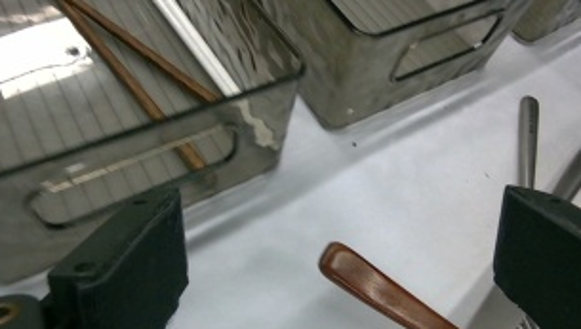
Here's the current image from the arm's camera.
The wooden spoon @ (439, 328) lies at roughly 17 cm from the camera.
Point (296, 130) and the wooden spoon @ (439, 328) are 14 cm apart.
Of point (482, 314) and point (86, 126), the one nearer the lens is point (482, 314).
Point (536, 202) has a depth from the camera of 8 cm.
